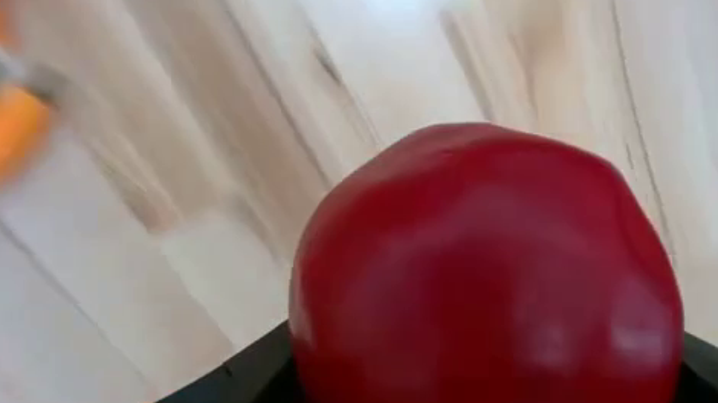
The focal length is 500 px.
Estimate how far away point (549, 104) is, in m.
0.23
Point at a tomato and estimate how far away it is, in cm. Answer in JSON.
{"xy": [488, 312], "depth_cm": 6.5}
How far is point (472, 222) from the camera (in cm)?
6.5
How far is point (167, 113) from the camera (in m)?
0.20
